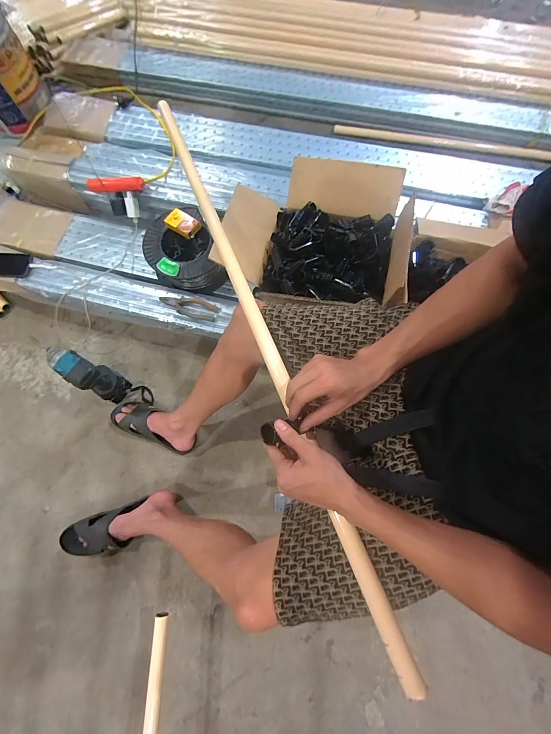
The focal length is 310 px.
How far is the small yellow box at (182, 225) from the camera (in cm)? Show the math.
Edge pixels: (167, 214), (197, 232)
Real size across the line of sight ≈ 10.0 cm
Size in the image = √((197 − 167)² + (232 − 214)²) = 35 px
Depth = focal length × real size ÷ size in the image = 310 × 10.0 ÷ 35 = 88.6 cm
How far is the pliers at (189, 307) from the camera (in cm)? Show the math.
Edge pixels: (159, 299), (218, 314)
Real size across the line of sight ≈ 17.1 cm
Size in the image = √((218 − 159)² + (314 − 299)²) = 61 px
Depth = focal length × real size ÷ size in the image = 310 × 17.1 ÷ 61 = 86.9 cm
